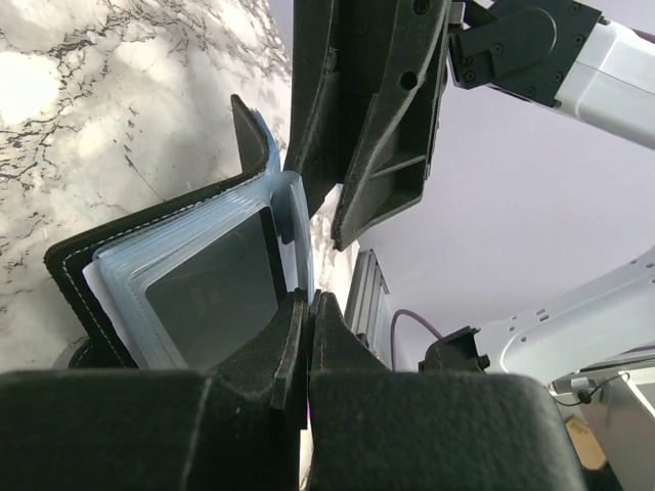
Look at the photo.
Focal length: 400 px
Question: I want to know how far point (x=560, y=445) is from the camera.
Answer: Approx. 3 centimeters.

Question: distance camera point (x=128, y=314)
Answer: Approx. 13 centimeters.

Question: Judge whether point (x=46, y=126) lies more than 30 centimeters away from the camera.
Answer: No.

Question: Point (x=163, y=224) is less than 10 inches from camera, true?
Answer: Yes.

